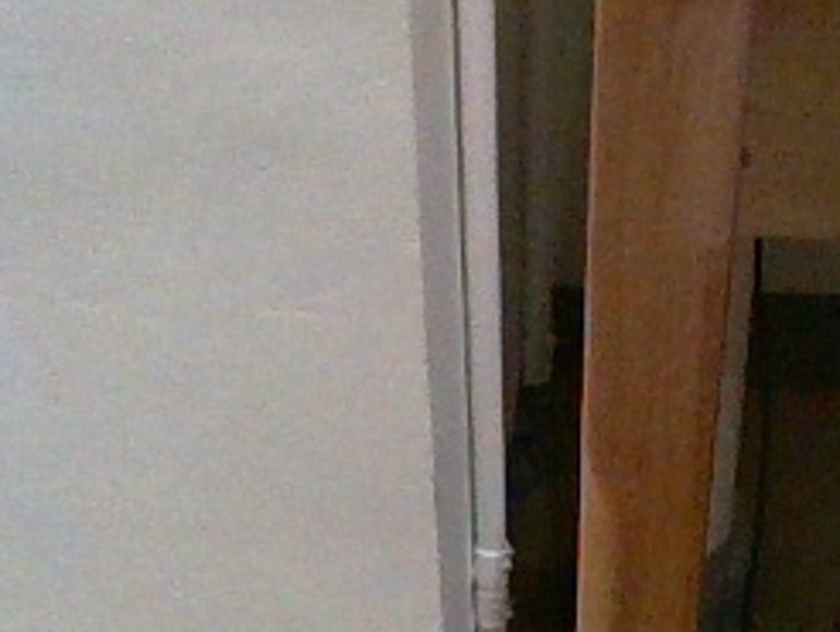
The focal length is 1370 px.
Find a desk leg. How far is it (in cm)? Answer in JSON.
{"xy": [667, 22], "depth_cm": 32.8}
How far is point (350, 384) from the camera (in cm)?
74.7
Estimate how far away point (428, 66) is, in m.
0.666
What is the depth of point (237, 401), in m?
0.755
